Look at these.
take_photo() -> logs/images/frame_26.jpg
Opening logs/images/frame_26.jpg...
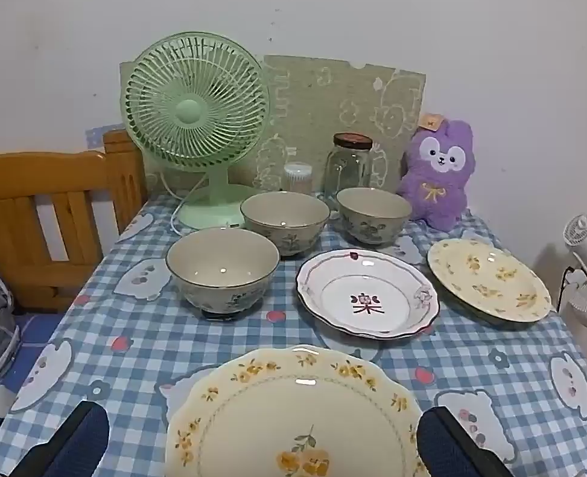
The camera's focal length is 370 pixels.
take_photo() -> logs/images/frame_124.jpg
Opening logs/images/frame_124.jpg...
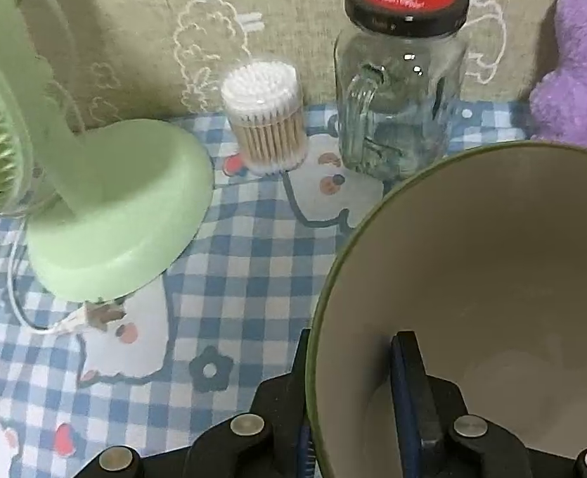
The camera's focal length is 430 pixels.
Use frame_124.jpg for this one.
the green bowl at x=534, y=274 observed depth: 0.13m.
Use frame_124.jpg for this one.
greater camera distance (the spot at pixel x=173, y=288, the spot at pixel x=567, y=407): The spot at pixel x=173, y=288.
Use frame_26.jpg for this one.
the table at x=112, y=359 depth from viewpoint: 0.35m.
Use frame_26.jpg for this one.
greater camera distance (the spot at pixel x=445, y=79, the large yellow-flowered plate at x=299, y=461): The spot at pixel x=445, y=79.
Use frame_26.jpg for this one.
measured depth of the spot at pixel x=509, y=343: 0.41m.
